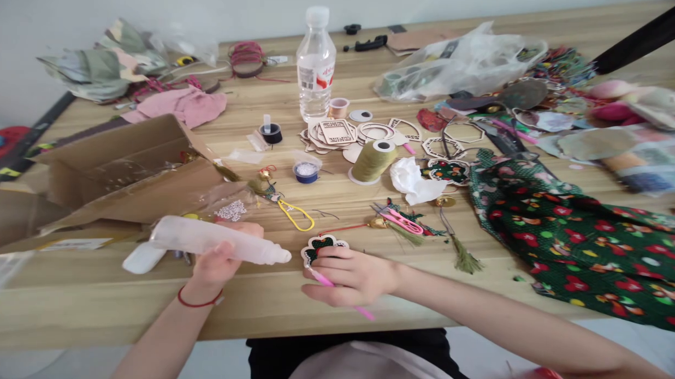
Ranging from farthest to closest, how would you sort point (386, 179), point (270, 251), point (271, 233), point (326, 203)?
point (386, 179) > point (326, 203) > point (271, 233) > point (270, 251)

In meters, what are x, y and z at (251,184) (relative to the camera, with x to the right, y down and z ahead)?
(-0.176, -0.013, 0.322)

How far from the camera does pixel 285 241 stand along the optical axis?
28.1 centimetres

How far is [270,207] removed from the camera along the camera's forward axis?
305 mm

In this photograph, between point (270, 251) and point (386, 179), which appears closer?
point (270, 251)

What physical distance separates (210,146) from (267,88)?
309 millimetres

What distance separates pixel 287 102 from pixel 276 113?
0.206 feet

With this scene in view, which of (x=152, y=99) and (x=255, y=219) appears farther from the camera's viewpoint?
(x=152, y=99)

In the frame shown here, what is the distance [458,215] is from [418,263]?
0.437 ft

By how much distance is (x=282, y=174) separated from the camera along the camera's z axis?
1.136 ft

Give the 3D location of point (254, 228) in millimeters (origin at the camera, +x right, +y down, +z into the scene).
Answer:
(-90, 57, 172)

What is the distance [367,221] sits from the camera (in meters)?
0.32

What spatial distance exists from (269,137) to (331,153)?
5.98 inches

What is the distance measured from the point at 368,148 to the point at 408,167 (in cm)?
10.8

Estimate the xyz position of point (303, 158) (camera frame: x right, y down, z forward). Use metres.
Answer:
(-0.059, -0.070, 0.287)

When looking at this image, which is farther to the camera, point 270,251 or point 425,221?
point 425,221

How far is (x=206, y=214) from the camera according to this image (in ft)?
0.93

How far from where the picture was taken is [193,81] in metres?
0.42

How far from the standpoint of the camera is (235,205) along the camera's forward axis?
0.29 m

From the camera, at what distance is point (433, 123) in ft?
1.50

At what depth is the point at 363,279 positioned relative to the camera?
0.19 metres

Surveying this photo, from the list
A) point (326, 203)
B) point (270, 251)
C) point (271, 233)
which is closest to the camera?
point (270, 251)

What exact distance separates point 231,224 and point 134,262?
240 millimetres
